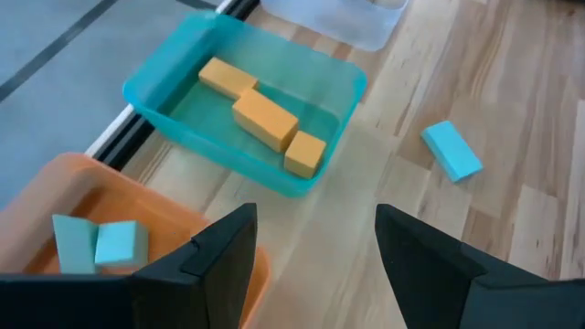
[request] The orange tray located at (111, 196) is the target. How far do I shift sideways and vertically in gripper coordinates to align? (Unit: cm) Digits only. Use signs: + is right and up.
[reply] (-18.0, -6.2)
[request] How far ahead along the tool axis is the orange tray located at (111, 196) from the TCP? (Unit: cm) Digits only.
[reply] 14.9
